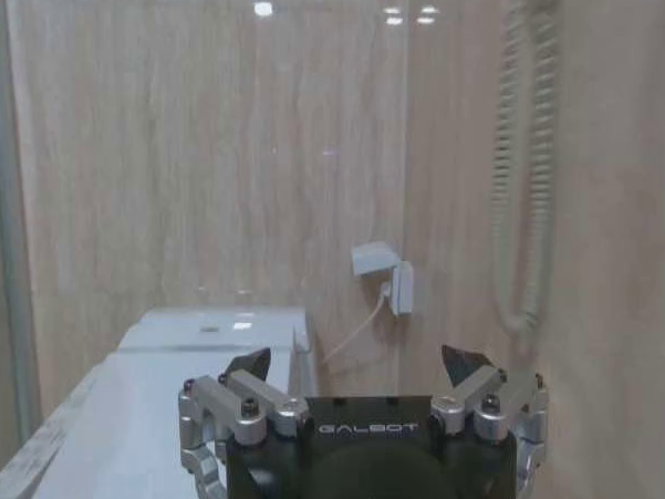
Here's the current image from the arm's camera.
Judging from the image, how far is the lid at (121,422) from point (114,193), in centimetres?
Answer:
54.9 centimetres.
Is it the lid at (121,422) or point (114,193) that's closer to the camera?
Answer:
The lid at (121,422).
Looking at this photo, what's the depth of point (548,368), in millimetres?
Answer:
355 millimetres.
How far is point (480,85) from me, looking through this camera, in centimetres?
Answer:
51.4 centimetres.
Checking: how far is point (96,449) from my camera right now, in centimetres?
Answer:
58.3 centimetres.
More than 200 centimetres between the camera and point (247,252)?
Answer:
No.
